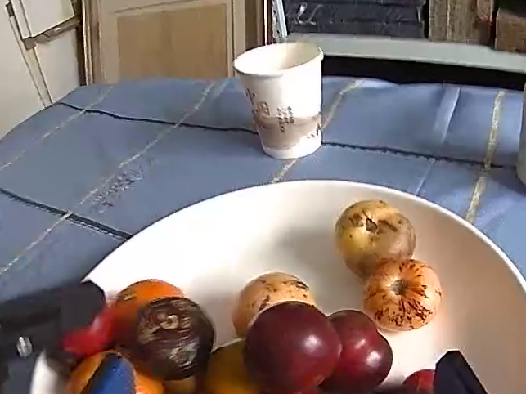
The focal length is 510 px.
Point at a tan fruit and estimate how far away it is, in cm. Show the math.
Location: (371, 230)
Edge pixels: (339, 250), (408, 218)
Size in the image = sqrt((408 - 339)^2 + (250 - 218)^2) = 76 px
Physical size: about 4.3 cm
Depth = focal length * physical size / size in the image = 510 * 4.3 / 76 = 28.9 cm
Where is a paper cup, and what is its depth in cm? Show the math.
Location: (280, 79)
Edge pixels: (249, 100), (321, 100)
Size in the image = 321 - 249 = 72 px
Physical size: about 5.8 cm
Depth = focal length * physical size / size in the image = 510 * 5.8 / 72 = 41.1 cm
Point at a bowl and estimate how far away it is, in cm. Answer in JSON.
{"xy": [212, 245], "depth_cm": 32.2}
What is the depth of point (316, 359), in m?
0.190
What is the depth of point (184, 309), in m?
0.230
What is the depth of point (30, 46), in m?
1.335
